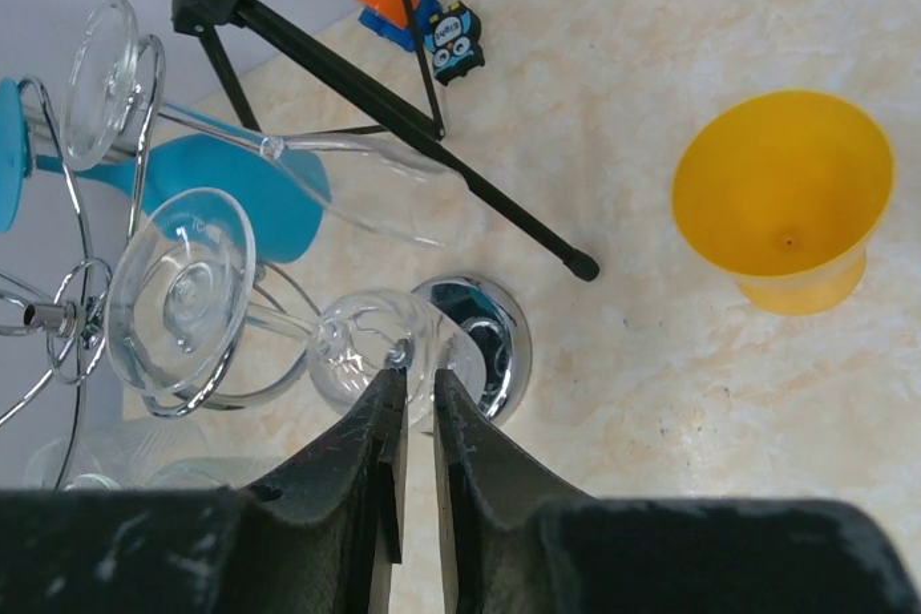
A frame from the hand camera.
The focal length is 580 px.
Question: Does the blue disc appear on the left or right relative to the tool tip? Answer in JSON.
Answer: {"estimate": "left"}

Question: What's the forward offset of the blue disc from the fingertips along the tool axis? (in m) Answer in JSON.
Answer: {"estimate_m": 0.157}

